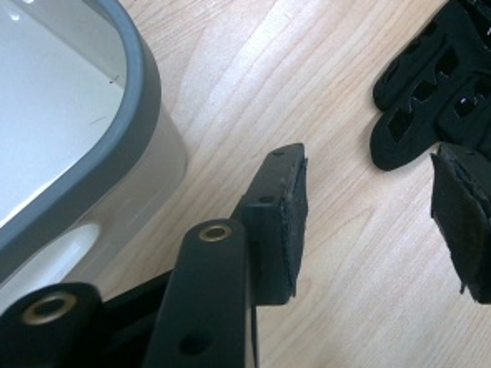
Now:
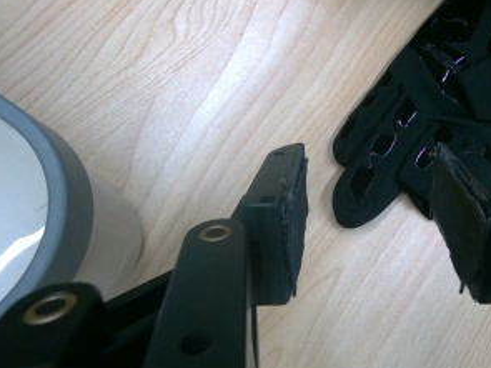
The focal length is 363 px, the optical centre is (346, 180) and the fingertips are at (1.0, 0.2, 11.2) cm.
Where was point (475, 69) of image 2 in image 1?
out of view
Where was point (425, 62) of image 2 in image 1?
[469, 16]
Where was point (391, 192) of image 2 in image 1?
[428, 138]
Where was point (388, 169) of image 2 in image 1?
[427, 115]
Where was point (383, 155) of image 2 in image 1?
[423, 102]
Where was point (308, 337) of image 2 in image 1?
[337, 271]
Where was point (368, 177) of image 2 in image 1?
[407, 120]
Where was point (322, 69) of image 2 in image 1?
[365, 17]
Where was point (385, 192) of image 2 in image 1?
[422, 137]
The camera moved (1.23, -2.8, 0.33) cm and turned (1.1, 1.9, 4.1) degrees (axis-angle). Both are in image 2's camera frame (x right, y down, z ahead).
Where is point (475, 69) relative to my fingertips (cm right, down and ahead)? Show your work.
In image 1: out of view, so can't triangulate
Depth by eye: about 21.7 cm
Right of the camera = (x - centre x) * depth / focal length = (475 - 346) * 21.7 / 363 = 7.7 cm
Down from the camera = (y - centre y) * depth / focal length = (69 - 180) * 21.7 / 363 = -6.6 cm
Offset = (right, down, depth) - fingertips = (7.7, -6.6, 21.7) - (1.0, 0.2, 11.2) = (6.7, -6.8, 10.5) cm
If I closed now, would that point be between the fingertips? no
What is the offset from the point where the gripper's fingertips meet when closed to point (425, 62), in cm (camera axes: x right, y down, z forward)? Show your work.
In image 1: (469, 16)
Lens distortion: small
Without the rotation = (469, 16) rotated by (-1.1, -1.9, -4.1) degrees = (443, 18)
Parallax in y = 18 - 62 = -44 px
Pixels from centre = 18 - 180 = -162 px
Depth = (focal length * move down - pixels from centre * move ahead) / parallax = (363 * (-2.8) - (-162) * 0.33) / (-44) = (-1016.4 - (-53.46)) / (-44) = -962.94 / (-44) = 21.9 cm
Right of the camera = (x - centre x) * depth / focal length = (425 - 346) * 21.9 / 363 = 4.8 cm
Down from the camera = (y - centre y) * depth / focal length = (62 - 180) * 21.9 / 363 = -7.1 cm
Offset = (right, down, depth) - fingertips = (4.8, -7.1, 21.9) - (1.0, 0.2, 11.2) = (3.8, -7.3, 10.7) cm
If I closed now, would that point be between the fingertips? no
